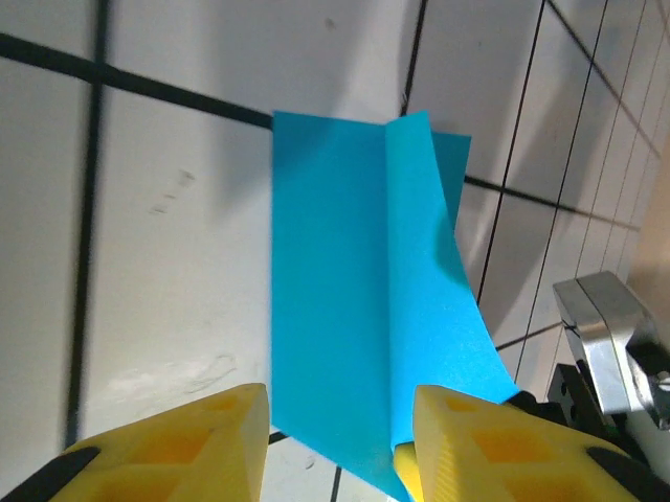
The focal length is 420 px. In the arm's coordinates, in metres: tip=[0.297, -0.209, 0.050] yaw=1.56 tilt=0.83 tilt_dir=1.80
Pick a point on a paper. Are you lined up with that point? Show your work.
Paper: at (345, 315)
Spot straight below the gripper: (238, 344)
Offset right in the picture ≈ 0.044 m
Offset up in the picture ≈ -0.006 m (as if seen from straight overhead; perspective puts the point's pixel above the landing spot)
Picture right, in the arm's axes = (cos(yaw), sin(yaw)) = (cos(1.56), sin(1.56)) = (0.011, 1.000)
Picture up, in the arm's axes = (-sin(yaw), cos(yaw)) = (-1.000, 0.011)
Move = offset right × picture right + offset up × picture up = 0.044 × (0.011, 1.000) + (-0.006) × (-1.000, 0.011) = (0.006, 0.044) m
New position = tip + move = (0.297, -0.209) + (0.006, 0.044) = (0.303, -0.165) m
Distance to move = √(0.006² + 0.044²) = 0.044 m
Lined up (within 0.02 m)? 0.044 ≥ 0.02, so no
